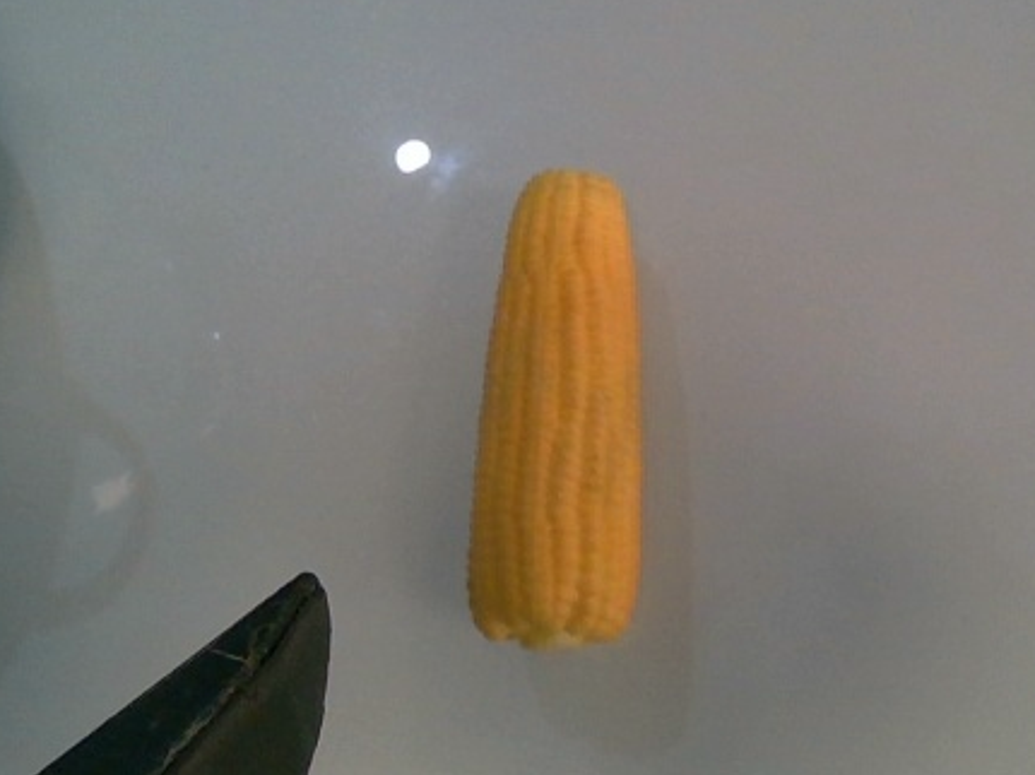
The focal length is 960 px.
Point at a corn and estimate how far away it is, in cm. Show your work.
Position in the image: (559, 417)
Edges: (482, 407), (641, 411)
Size in pixels = √((641 − 482)² + (411 − 407)²) = 159 px
Real size ≈ 4.7 cm
Distance from the camera = focal length × real size / size in pixels = 960 × 4.7 / 159 = 28.4 cm
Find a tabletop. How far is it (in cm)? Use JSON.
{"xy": [956, 294], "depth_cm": 33.9}
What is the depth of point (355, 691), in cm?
30.5
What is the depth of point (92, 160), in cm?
37.8
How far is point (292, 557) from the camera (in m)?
0.320
